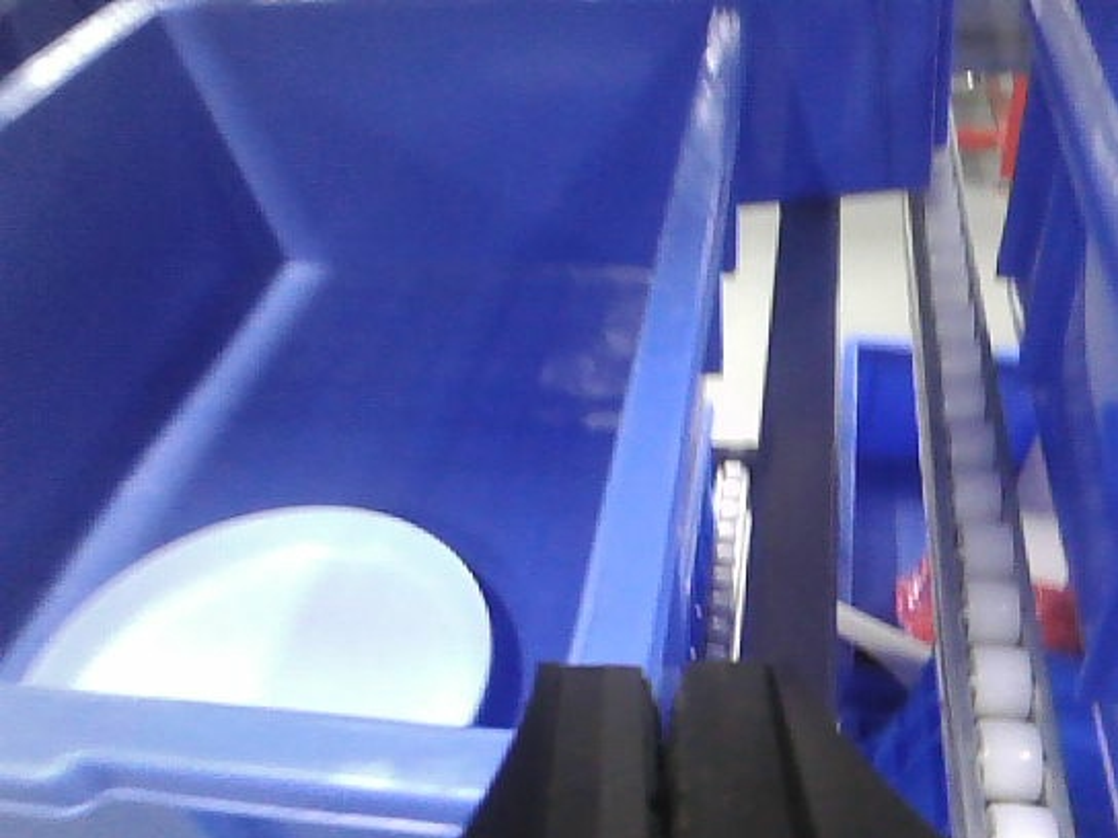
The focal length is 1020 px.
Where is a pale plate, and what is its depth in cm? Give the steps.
Position in the image: (280, 615)
Edge pixels: (101, 589), (490, 625)
Apparent size = √((490 - 101)² + (625 - 589)²) = 391 px
True size ≈ 18.1 cm
Depth = focal length × true size / apparent size = 1020 × 18.1 / 391 = 47.2 cm
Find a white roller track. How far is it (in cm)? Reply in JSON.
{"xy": [987, 615], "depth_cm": 43.8}
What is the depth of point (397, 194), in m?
0.623
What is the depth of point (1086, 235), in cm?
40.0
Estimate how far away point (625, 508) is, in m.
0.254
